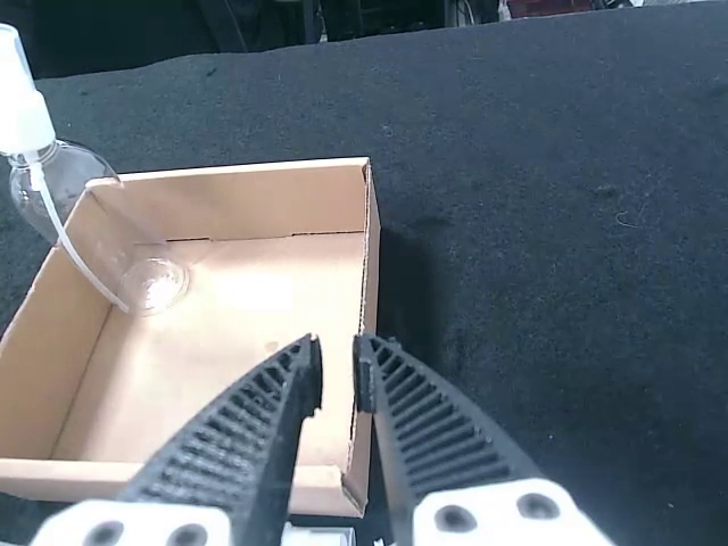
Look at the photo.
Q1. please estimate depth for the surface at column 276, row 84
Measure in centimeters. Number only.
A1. 37.1

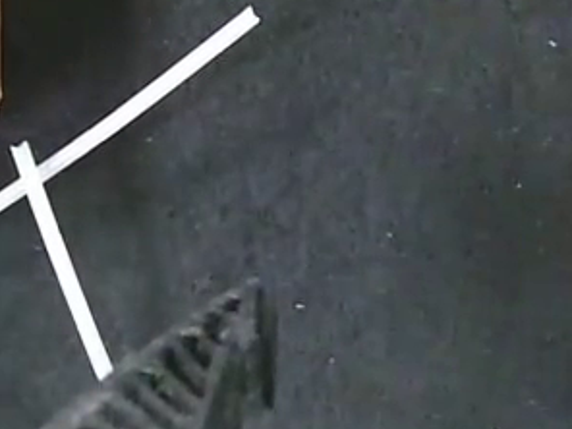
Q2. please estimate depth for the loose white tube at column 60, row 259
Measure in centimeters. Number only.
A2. 18.2

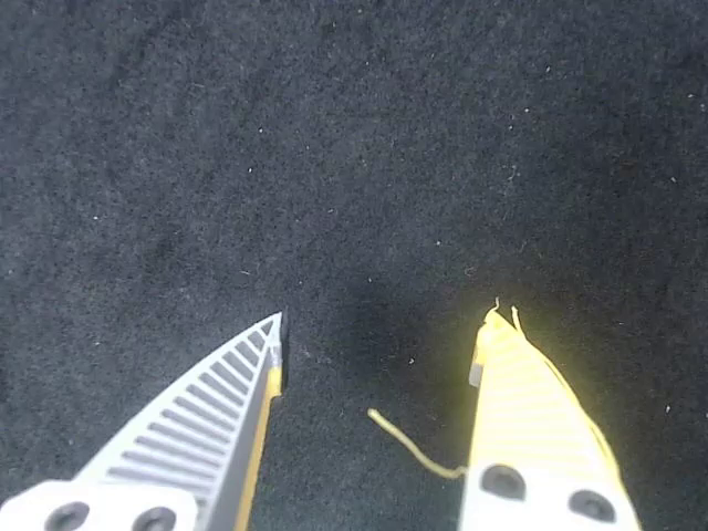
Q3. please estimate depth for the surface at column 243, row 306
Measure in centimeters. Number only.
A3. 15.8

